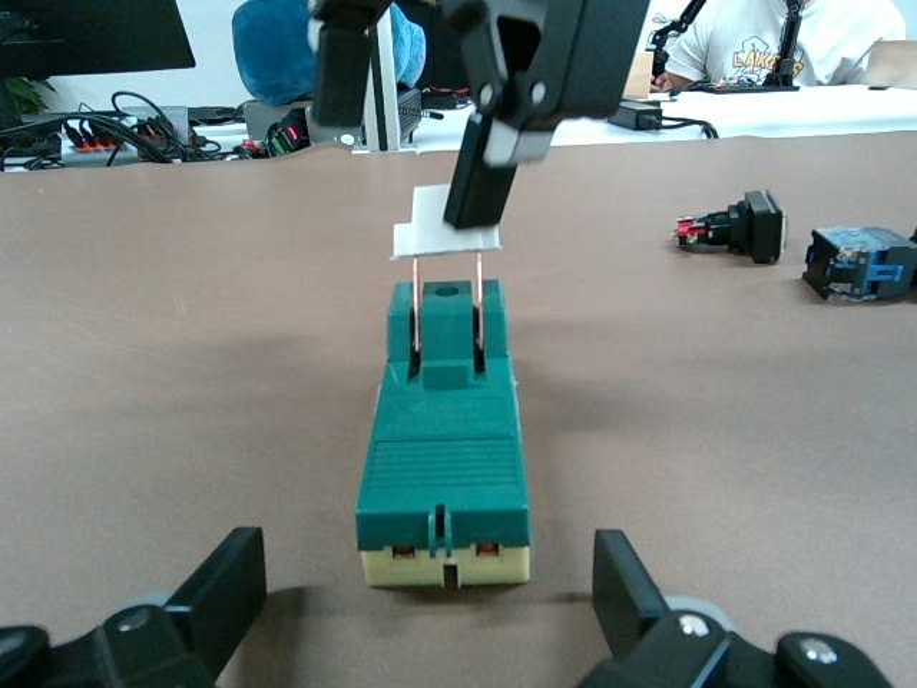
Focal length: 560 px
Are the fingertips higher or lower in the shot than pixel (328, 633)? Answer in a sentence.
In the shot, the fingertips appear higher than pixel (328, 633).
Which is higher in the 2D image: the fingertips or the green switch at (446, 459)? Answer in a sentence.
The green switch at (446, 459) is higher in the 2D image.
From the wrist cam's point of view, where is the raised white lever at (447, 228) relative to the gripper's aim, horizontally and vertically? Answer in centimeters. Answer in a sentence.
Lining up the fingers on the raised white lever at (447, 228) means moving them 0 cm right and 10 cm up.
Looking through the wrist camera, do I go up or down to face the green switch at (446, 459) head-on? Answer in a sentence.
From the wrist cam's viewpoint, getting the tool on the green switch at (446, 459) means going up.
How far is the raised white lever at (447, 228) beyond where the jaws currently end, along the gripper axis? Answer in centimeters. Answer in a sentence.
Ignoring sideways offset, the raised white lever at (447, 228) is ahead of the fingertips along the approach axis by 4 cm.
